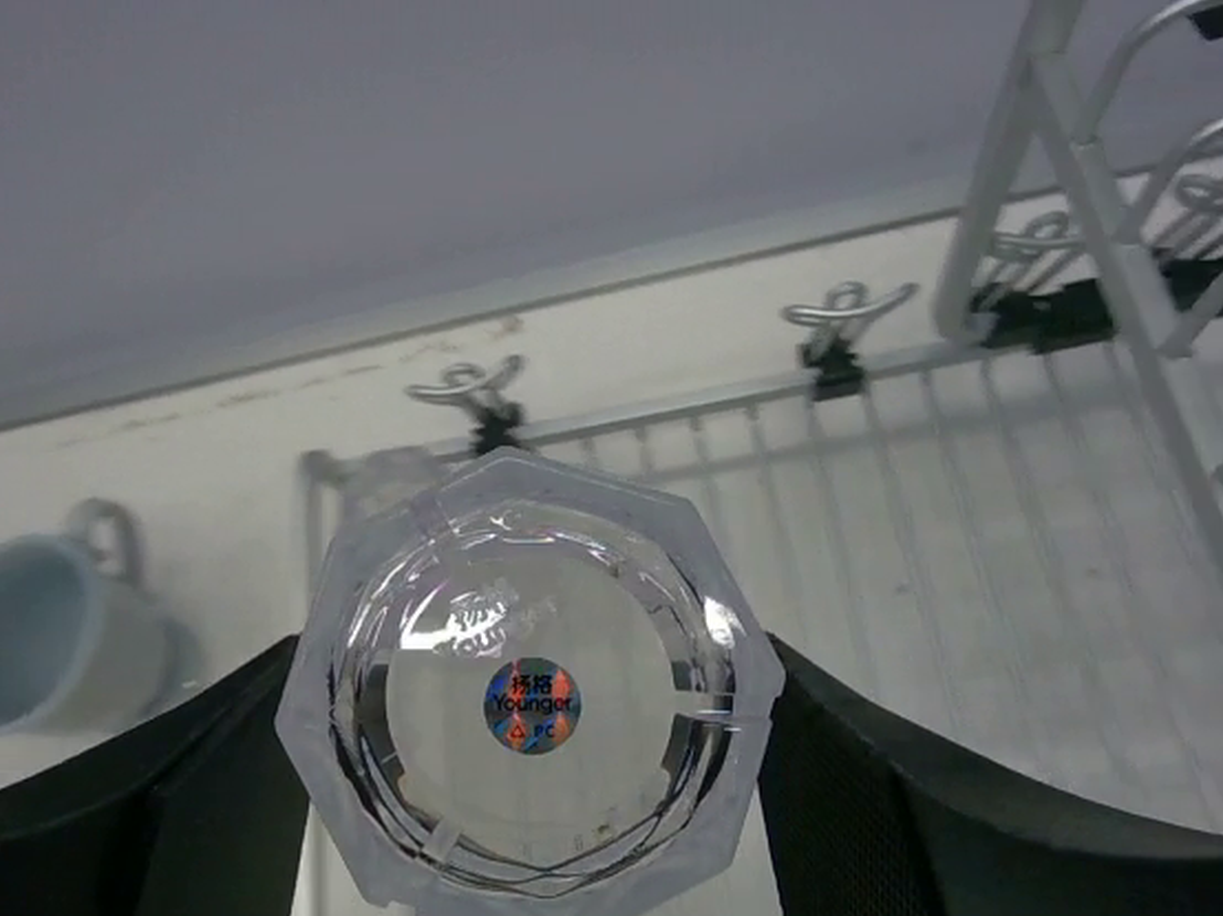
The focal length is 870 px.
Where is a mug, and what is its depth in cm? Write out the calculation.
Pixel: (47, 641)
Edges: (12, 542), (76, 730)
Size in pixels = √((76 - 12)² + (730 - 542)²) = 199 px
True size ≈ 8.6 cm
Depth = focal length · true size / size in pixels = 870 · 8.6 / 199 = 37.6 cm
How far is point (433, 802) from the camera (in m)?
0.122
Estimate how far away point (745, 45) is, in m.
0.376
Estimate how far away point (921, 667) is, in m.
0.360
